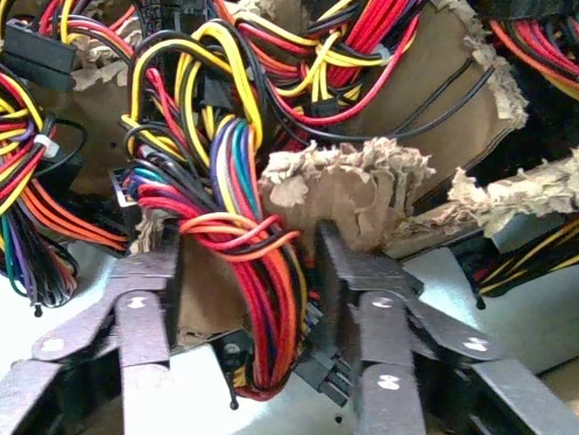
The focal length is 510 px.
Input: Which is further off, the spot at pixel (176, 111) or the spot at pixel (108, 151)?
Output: the spot at pixel (108, 151)
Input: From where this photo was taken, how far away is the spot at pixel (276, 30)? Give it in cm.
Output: 17.9 centimeters
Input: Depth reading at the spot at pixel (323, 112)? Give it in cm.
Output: 17.9 centimeters
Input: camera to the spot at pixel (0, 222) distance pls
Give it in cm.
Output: 16.5 centimeters
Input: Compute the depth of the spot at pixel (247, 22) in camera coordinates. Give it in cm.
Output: 17.8 centimeters
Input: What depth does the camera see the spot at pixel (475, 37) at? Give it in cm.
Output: 17.5 centimeters
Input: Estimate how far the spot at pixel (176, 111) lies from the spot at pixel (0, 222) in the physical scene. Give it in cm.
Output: 7.4 centimeters
